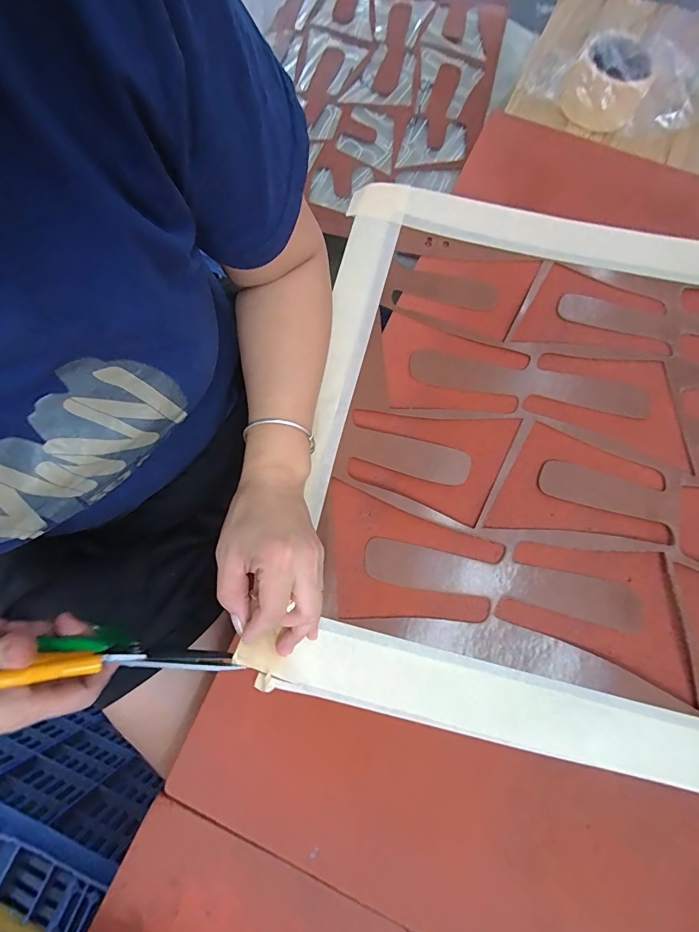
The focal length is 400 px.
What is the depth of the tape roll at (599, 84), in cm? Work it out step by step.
Endpoints: (633, 38), (579, 128)
Real size ~ 12.6 cm
Size in pixels = sqrt((633 - 579)**2 + (128 - 38)**2) = 105 px
Depth = focal length * real size / size in pixels = 400 * 12.6 / 105 = 48.0 cm
